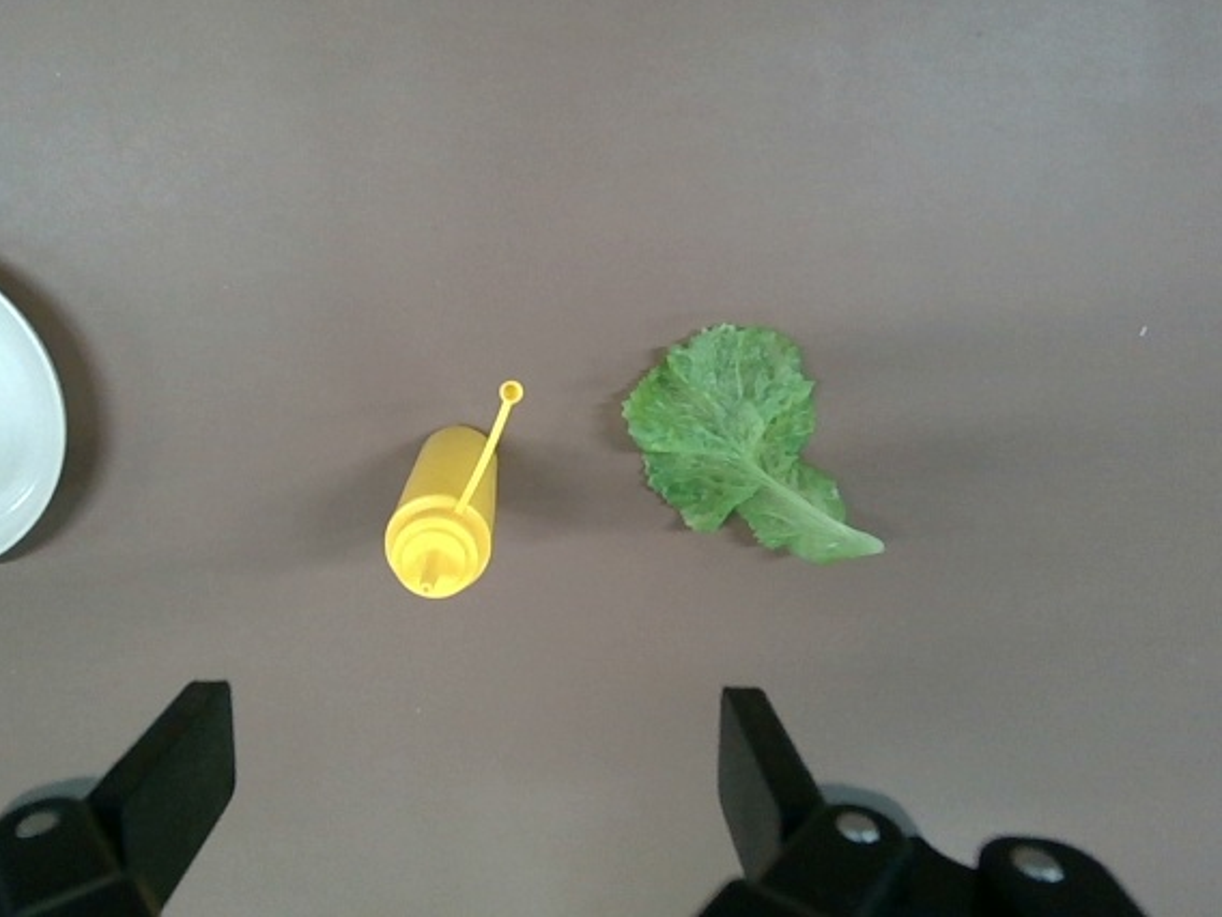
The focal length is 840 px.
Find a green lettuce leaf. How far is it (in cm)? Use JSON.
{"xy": [721, 416], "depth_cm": 48.7}
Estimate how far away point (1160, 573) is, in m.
0.540
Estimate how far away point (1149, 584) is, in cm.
54.1
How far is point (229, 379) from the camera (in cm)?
49.2
